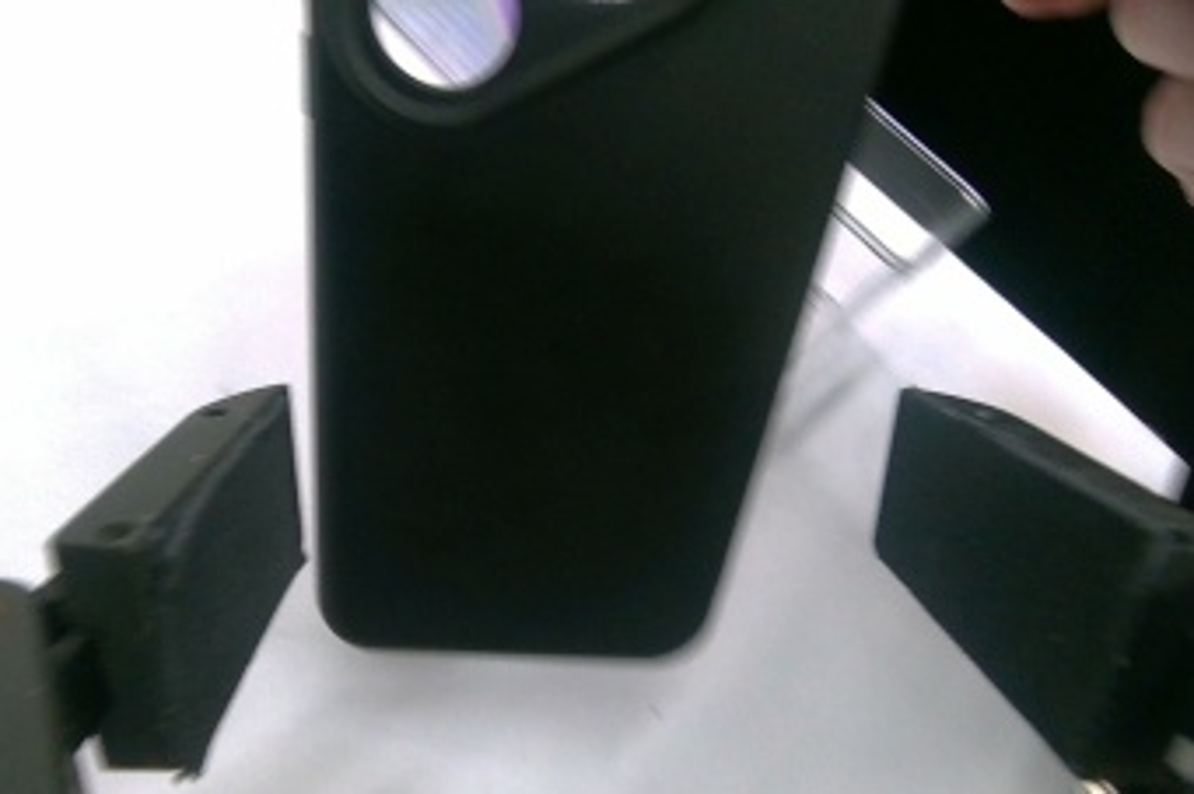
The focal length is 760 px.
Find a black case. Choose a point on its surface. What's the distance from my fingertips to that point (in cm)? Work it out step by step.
Where the fingertips would meet: pixel (579, 433), depth ≈ 11.2 cm
Black case: pixel (568, 211), depth ≈ 10.9 cm
Forward = object depth - fingertip depth = 10.9 - 11.2 = -0.3 cm
Right of the fingertips ≈ -0.2 cm
Down from the fingertips ≈ -3.2 cm
Distance = sqrt(forward^2 + right^2 + down^2) = sqrt((-0.3)^2 + (-0.2)^2 + (-3.2)^2) = 3.2 cm
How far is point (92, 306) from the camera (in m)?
0.200
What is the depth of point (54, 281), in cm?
19.9
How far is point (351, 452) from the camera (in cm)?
12.2
